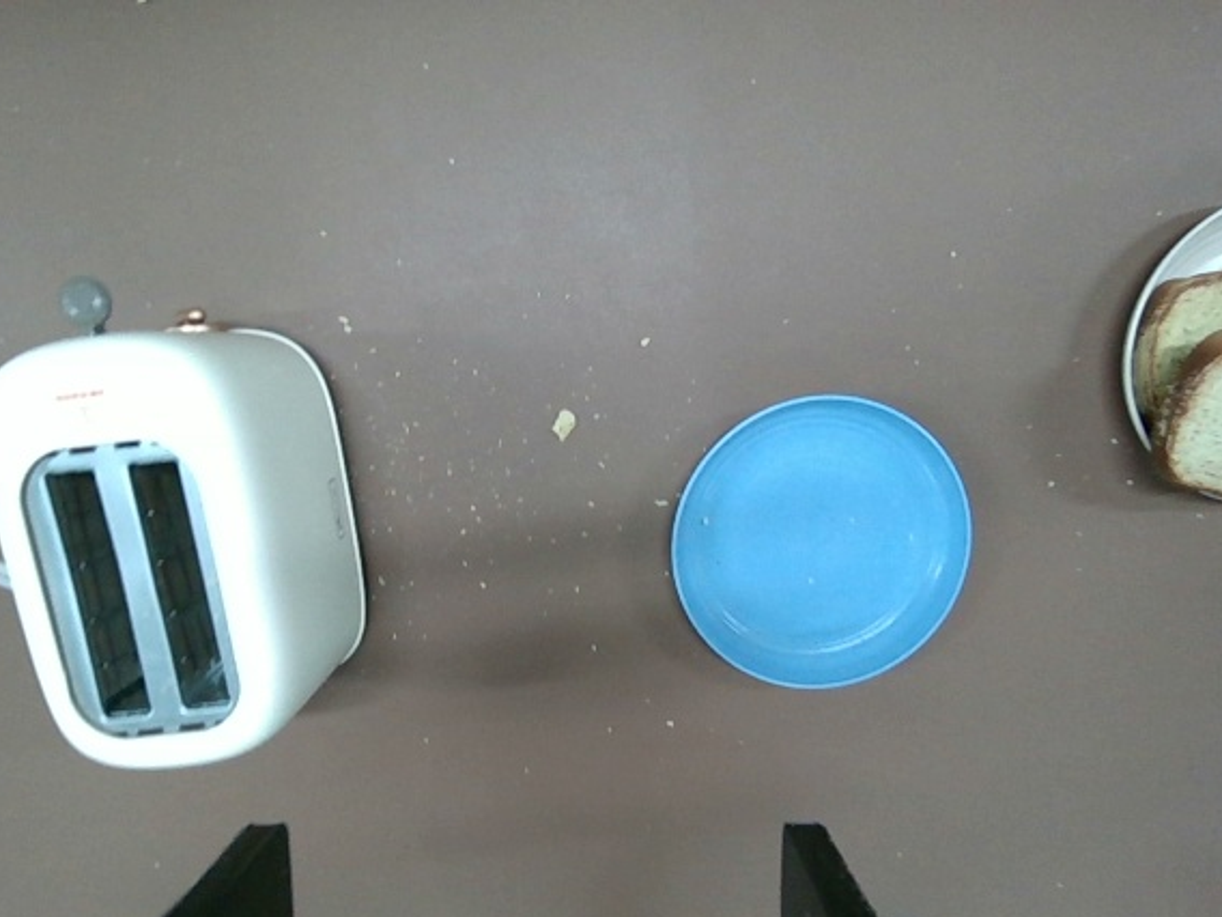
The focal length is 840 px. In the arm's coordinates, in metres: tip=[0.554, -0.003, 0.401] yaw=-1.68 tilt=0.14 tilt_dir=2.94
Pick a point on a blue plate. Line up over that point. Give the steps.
Blue plate: pixel (822, 537)
Spot straight below the gripper: (583, 480)
Offset right in the picture: about 0.161 m
Offset up in the picture: about -0.043 m
Picture right, in the arm's axes = (cos(yaw), sin(yaw)) = (cos(-1.68), sin(-1.68)) = (-0.109, -0.994)
Picture up, in the arm's axes = (-sin(yaw), cos(yaw)) = (0.994, -0.109)
Move = offset right * picture right + offset up * picture up = 0.161 * (-0.109, -0.994) + (-0.043) * (0.994, -0.109) = (-0.060, -0.155) m
Goal = tip + move = (0.554, -0.003) + (-0.060, -0.155) = (0.494, -0.158) m
Distance to move = sqrt((-0.060)^2 + (-0.155)^2) = 0.166 m
Lined up before moving (within 0.02 m)? 0.166 >= 0.02, so no
